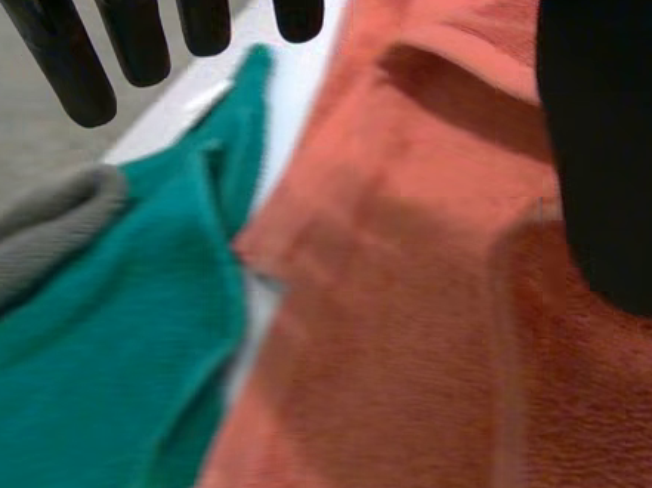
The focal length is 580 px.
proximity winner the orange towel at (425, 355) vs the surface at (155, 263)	The orange towel at (425, 355)
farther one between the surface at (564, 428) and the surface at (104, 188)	The surface at (104, 188)
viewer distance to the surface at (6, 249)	295 mm
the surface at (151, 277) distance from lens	268 mm
